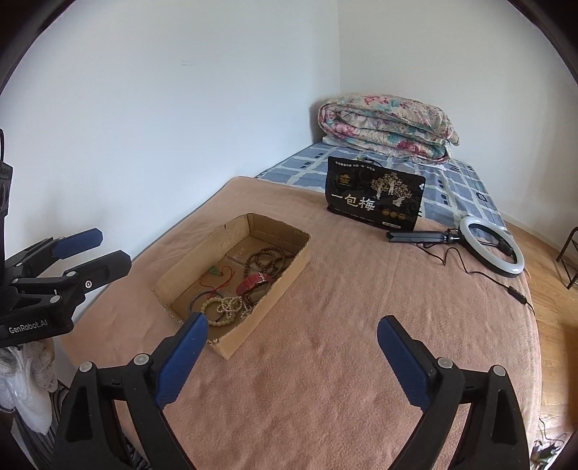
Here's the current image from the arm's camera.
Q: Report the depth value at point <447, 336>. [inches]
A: 11.3 inches
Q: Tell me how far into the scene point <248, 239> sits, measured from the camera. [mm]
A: 485 millimetres
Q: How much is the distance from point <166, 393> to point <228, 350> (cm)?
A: 23.6 centimetres
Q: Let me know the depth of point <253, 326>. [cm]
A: 31.9 centimetres
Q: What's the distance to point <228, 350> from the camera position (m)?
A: 0.278 metres
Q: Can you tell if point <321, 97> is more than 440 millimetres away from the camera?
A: yes
